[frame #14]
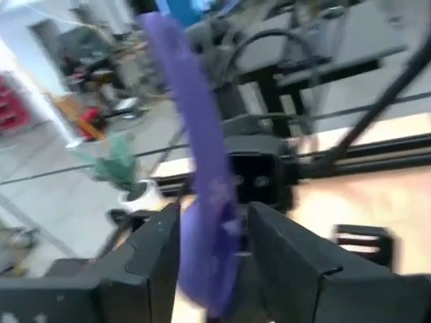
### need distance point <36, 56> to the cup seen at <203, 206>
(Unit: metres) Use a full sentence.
In the real scene, point <36, 56> and the cup seen at <203, 206> are separated by 5.82 m, point to point.

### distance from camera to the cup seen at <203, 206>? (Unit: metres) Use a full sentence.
In camera coordinates, the cup seen at <203, 206> has a depth of 0.12 m.

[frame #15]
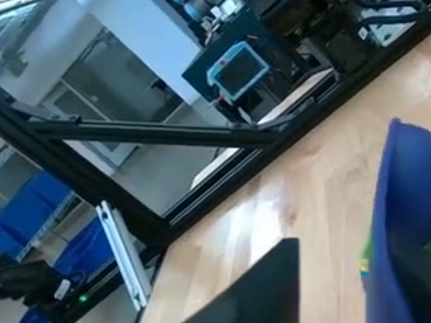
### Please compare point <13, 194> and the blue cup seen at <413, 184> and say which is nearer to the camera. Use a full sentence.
In the depth comparison of point <13, 194> and the blue cup seen at <413, 184>, the closer one is the blue cup seen at <413, 184>.

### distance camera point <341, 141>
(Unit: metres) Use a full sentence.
By my estimate, point <341, 141> is 0.42 m from the camera.

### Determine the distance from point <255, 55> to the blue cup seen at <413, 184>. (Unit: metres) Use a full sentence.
The 3D distance between point <255, 55> and the blue cup seen at <413, 184> comes to 2.34 m.

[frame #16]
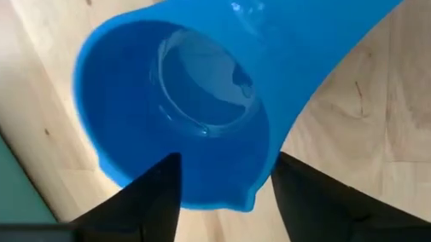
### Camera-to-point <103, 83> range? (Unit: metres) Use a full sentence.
In this image, the depth of point <103, 83> is roughly 0.11 m.

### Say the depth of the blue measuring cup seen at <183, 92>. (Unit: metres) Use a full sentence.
The blue measuring cup seen at <183, 92> sits 0.14 m from the camera.

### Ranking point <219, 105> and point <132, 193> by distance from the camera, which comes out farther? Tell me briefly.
For point <219, 105> versus point <132, 193>, the deeper object is point <219, 105>.

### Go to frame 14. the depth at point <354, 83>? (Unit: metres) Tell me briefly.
The z-distance from the camera to point <354, 83> is 2.65 m.

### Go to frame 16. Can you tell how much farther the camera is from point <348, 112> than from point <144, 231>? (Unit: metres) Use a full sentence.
The depth of point <348, 112> exceeds that of point <144, 231> by 0.07 m.

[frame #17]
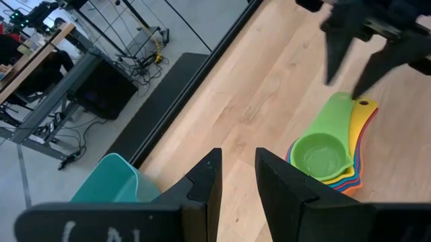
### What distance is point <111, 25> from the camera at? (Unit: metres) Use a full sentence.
The estimated depth of point <111, 25> from the camera is 2.76 m.

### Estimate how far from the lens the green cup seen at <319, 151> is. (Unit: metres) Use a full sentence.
The distance between the lens and the green cup seen at <319, 151> is 0.27 m.

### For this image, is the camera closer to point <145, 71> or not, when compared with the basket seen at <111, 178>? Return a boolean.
False

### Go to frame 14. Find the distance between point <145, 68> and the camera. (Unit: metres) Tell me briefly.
Measured from the camera, point <145, 68> is 5.19 m away.

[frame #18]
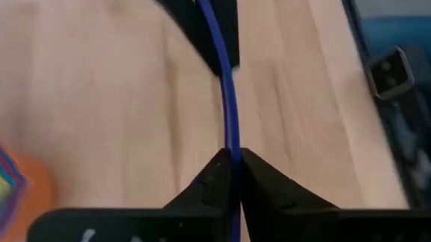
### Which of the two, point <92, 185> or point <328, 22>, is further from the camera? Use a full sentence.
As for point <92, 185> and point <328, 22>, the farther away is point <328, 22>.

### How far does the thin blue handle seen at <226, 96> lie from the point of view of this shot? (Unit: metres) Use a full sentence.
The camera depth at the thin blue handle seen at <226, 96> is 0.10 m.

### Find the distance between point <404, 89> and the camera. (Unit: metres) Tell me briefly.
The camera sees point <404, 89> at a depth of 0.24 m.

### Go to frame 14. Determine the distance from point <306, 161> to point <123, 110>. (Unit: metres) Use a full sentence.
Measured in 3D, the distance from point <306, 161> to point <123, 110> is 4.57 m.

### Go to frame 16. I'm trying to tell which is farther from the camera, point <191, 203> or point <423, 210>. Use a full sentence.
Between point <191, 203> and point <423, 210>, the more distant from the lens is point <423, 210>.

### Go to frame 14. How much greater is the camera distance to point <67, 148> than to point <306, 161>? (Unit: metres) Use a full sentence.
The depth offset of point <67, 148> relative to point <306, 161> is 4.09 m.

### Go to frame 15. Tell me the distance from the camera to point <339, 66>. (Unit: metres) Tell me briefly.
The camera depth at point <339, 66> is 0.48 m.

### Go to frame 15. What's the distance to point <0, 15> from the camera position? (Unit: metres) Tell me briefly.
Point <0, 15> lies at roughly 4.56 m from the camera.

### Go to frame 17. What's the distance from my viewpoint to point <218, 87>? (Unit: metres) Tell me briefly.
Measured from the camera, point <218, 87> is 0.51 m away.

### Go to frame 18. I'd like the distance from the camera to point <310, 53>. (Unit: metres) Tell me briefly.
Point <310, 53> appears at a camera distance of 0.29 m.

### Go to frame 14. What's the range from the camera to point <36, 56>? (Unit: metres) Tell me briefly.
Point <36, 56> appears at a camera distance of 4.72 m.

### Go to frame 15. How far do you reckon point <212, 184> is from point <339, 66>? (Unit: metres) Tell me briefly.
The estimated distance from point <339, 66> to point <212, 184> is 0.24 m.

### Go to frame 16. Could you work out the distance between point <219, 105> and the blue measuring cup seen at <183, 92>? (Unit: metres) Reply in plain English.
Straight-line distance, point <219, 105> to the blue measuring cup seen at <183, 92>: 0.02 m.

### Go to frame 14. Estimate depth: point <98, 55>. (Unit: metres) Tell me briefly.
The distance from the camera to point <98, 55> is 4.62 m.

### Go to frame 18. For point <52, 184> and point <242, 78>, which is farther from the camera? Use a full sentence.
Between point <52, 184> and point <242, 78>, the greater distance from the camera belongs to point <242, 78>.

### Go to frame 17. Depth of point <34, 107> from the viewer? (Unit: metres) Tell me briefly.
In camera coordinates, point <34, 107> has a depth of 2.46 m.

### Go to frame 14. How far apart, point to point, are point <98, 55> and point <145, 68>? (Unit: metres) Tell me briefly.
The 3D distance between point <98, 55> and point <145, 68> comes to 0.87 m.

